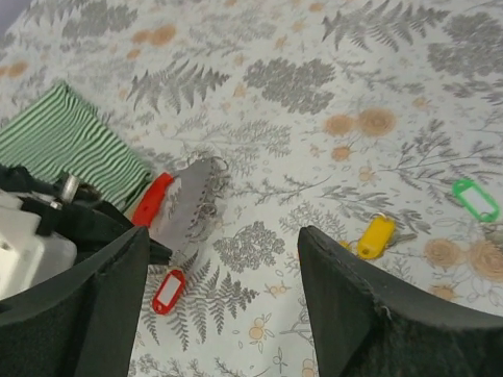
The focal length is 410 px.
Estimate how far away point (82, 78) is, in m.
0.647
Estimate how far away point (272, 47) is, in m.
0.562
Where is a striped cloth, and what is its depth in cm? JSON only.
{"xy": [59, 135], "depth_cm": 57.7}
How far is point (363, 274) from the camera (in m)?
0.096
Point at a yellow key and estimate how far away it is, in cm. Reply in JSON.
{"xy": [376, 237], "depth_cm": 38.6}
